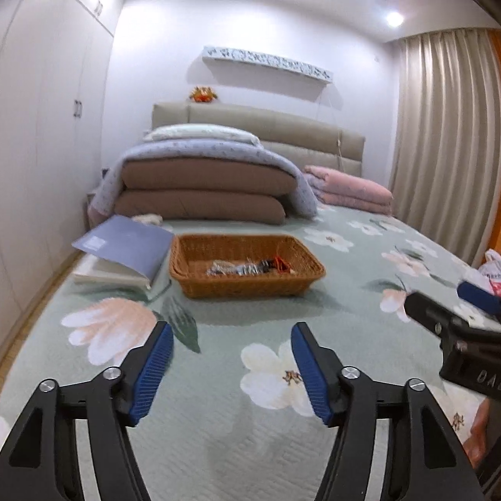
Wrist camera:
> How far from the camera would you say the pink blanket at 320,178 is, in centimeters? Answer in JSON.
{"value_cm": 146.5}
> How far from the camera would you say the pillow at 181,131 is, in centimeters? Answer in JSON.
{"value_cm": 122.3}
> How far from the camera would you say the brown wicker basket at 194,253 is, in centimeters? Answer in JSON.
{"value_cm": 53.3}
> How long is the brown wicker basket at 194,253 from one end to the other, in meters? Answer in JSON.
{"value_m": 0.289}
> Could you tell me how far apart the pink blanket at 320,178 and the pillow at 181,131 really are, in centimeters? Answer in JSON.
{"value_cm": 95.0}
